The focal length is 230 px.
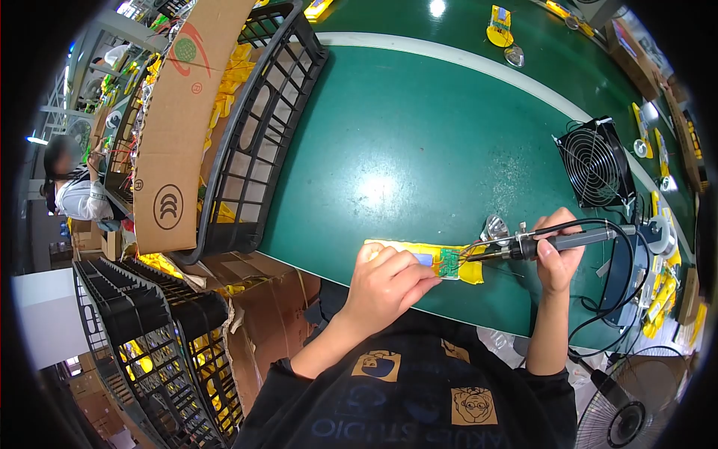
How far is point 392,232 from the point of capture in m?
0.315

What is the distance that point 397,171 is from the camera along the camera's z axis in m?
0.307

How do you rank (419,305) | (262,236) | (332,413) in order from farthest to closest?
(262,236), (419,305), (332,413)

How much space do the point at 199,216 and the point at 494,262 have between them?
1.279 ft

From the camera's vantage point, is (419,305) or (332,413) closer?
(332,413)

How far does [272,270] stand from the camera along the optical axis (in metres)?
0.640

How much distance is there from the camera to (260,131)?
0.846 ft

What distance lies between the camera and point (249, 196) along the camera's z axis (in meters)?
0.337

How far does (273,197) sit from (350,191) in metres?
0.127

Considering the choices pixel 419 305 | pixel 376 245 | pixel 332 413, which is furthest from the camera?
pixel 419 305

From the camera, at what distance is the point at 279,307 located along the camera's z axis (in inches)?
23.42

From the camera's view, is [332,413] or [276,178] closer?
[332,413]

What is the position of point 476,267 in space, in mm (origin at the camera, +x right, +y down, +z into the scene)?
(156, 36, 290)

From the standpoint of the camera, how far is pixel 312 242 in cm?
33.9

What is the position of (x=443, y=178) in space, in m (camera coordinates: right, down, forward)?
(0.111, -0.088, 0.296)

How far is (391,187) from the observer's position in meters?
0.310

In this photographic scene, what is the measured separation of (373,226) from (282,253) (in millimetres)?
153

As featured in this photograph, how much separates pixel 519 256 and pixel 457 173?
0.490 ft

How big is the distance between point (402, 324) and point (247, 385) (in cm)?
34.8

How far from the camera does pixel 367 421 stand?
0.604ft

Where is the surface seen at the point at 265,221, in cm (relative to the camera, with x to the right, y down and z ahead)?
(-15.5, -3.3, 33.8)

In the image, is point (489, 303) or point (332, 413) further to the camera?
point (489, 303)

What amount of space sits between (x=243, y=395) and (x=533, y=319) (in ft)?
1.827
